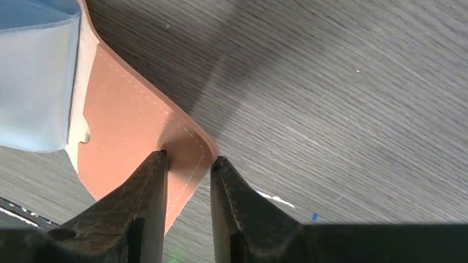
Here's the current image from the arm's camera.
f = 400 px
Question: If the gripper were to line up with the card holder near (134, 117), would it shift left or right? Tell me briefly.
Answer: Left, I think.

Question: What advance is still needed to bring the fingertips level with the card holder near (134, 117)? Answer in a sentence.
Answer: The card holder near (134, 117) is 0.5 inches ahead.

